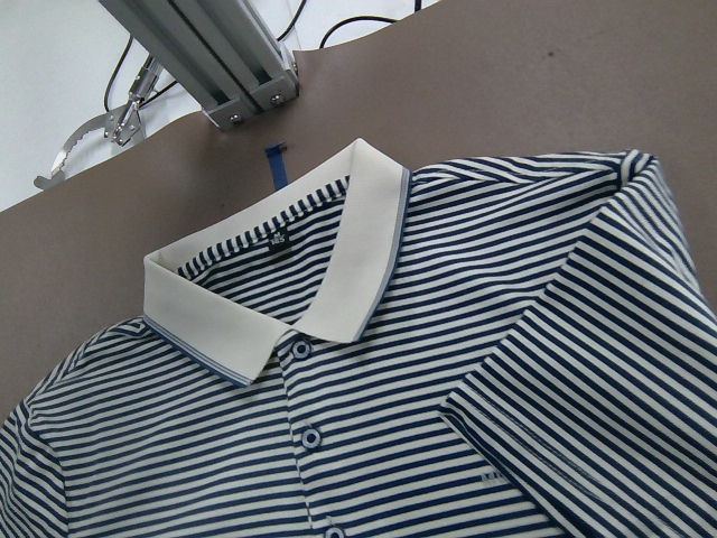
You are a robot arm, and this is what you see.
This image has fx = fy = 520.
**how long is the collar
Tell me briefly.**
My estimate is 16.6 centimeters.

